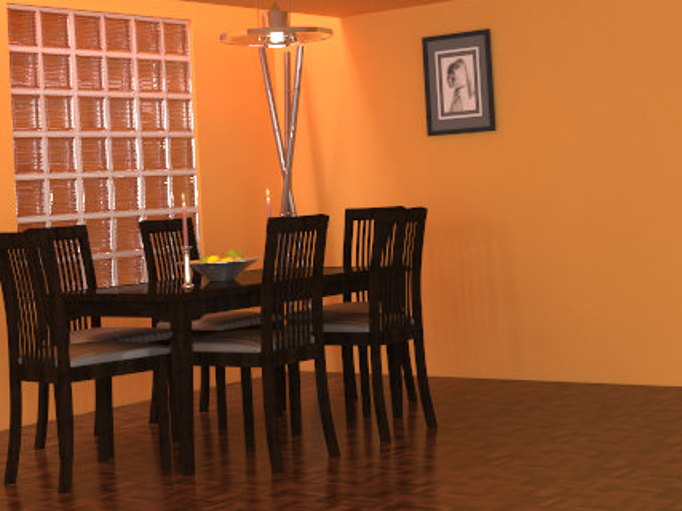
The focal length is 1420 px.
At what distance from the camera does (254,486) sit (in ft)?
14.2

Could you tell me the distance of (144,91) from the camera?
6345mm

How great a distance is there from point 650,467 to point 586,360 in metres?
1.84

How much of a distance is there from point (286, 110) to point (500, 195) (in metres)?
1.16

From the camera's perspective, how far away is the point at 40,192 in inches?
231

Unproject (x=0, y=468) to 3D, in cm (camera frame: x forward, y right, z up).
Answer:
(486, -115, -72)

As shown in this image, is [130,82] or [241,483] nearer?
[241,483]

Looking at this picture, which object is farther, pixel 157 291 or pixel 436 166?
pixel 436 166

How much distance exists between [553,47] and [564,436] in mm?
1958

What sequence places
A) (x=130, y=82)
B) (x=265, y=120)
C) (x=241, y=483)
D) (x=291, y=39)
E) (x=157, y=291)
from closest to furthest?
(x=241, y=483) → (x=157, y=291) → (x=291, y=39) → (x=130, y=82) → (x=265, y=120)

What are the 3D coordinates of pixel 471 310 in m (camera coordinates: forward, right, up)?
(6.44, 0.59, -0.25)

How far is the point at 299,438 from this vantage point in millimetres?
5121

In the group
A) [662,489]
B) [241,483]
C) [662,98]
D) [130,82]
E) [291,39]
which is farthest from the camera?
[130,82]

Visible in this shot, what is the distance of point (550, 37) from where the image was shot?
609cm

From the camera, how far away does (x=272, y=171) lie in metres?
7.02

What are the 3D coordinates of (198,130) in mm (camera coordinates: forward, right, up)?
(6609, -665, 588)

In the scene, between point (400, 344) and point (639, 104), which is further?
point (639, 104)

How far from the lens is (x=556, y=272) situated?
6.16 m

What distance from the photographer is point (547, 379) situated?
6.22m

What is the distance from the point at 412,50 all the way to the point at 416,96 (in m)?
0.22

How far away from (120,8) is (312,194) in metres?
1.37

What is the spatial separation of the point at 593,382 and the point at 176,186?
2067 mm

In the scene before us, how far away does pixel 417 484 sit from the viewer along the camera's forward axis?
421 cm
